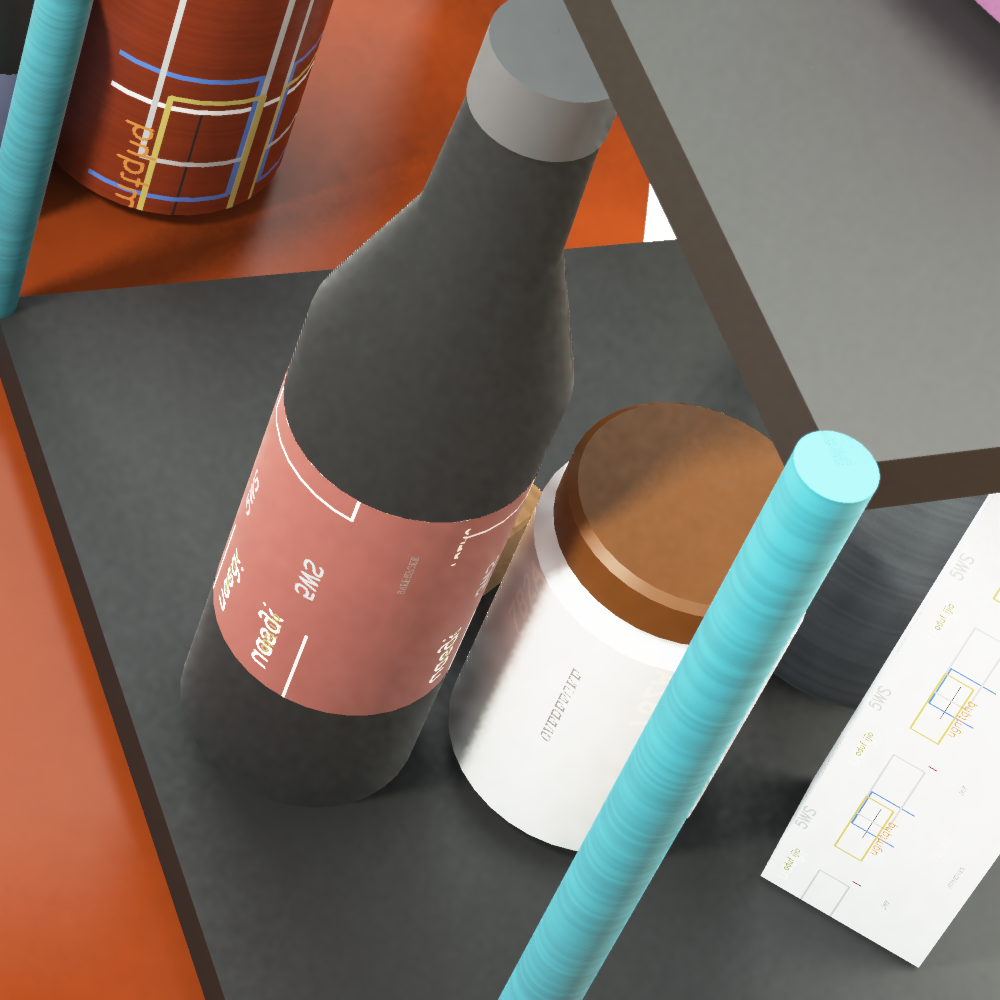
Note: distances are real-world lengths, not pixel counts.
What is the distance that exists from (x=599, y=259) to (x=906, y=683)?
225 millimetres

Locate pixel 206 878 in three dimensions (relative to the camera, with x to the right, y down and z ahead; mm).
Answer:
(-69, 89, 813)

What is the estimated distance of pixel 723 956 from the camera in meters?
0.839

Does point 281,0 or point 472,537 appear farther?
point 281,0

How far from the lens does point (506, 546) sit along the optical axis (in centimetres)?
87.1

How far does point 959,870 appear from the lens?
0.822 meters

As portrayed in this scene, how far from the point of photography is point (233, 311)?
925 mm

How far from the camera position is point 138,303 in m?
0.917

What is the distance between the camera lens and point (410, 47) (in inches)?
40.39

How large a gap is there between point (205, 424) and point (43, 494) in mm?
47

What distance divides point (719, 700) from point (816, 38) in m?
0.112

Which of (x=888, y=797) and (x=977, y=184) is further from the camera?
(x=888, y=797)

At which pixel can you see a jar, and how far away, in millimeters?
(604,609), 781 millimeters

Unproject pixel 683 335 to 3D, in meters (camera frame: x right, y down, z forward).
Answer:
(0.051, -0.046, 0.965)

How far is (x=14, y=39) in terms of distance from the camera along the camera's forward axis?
0.876m

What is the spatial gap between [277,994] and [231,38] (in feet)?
0.840

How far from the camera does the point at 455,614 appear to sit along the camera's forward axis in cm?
78.5

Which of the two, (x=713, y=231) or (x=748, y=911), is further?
(x=748, y=911)
